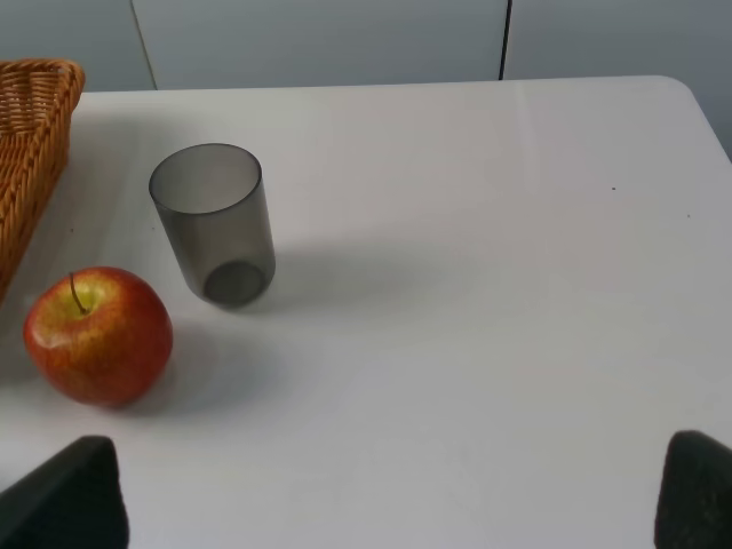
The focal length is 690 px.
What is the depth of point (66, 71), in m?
0.585
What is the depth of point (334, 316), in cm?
48.3
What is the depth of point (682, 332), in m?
0.466
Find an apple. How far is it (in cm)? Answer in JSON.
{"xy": [97, 332], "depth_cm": 39.9}
